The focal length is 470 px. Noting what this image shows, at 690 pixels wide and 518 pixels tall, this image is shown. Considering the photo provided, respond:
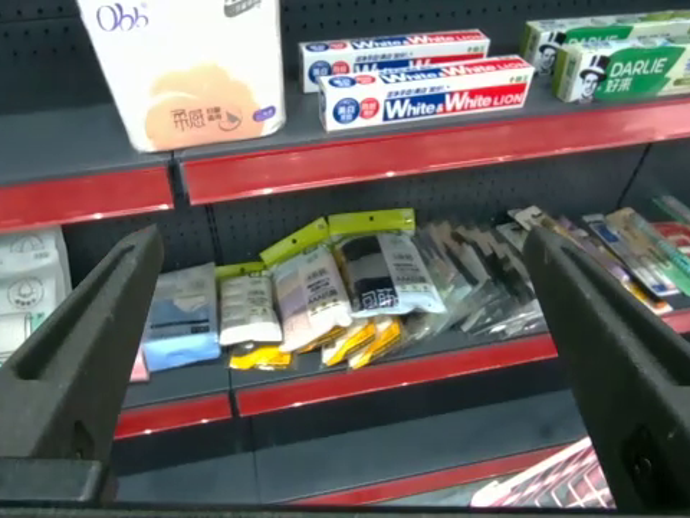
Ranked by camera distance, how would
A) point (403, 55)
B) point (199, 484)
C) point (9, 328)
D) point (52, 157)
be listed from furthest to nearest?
point (199, 484)
point (9, 328)
point (403, 55)
point (52, 157)

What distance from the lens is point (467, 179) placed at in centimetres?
93.4

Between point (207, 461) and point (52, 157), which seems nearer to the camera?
point (52, 157)

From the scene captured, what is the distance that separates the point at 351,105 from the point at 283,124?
2.83 inches

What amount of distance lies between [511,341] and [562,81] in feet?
1.373

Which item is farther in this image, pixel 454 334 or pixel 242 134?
pixel 454 334

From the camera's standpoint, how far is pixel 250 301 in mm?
799

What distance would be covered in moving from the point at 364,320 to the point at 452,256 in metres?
0.244

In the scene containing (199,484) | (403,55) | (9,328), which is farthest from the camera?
(199,484)

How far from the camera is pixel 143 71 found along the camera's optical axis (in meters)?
0.386

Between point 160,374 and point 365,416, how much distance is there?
53.3 cm

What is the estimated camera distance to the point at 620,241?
1.002 metres

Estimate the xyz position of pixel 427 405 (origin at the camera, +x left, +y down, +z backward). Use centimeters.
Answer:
(-18.6, 34.2, -112.8)

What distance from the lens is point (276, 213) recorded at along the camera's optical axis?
86.1 centimetres

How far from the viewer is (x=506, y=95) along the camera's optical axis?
1.619 feet

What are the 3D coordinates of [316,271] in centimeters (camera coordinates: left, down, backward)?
(5.3, 2.2, -80.1)

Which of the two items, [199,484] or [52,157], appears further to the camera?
[199,484]

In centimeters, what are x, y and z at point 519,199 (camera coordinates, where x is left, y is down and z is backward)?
(-35.0, -12.1, -100.3)

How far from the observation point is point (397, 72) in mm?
469

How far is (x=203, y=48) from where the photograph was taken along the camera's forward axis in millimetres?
387

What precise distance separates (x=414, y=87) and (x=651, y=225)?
81.5cm

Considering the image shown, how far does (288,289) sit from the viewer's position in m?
0.813

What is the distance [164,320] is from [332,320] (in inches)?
10.93
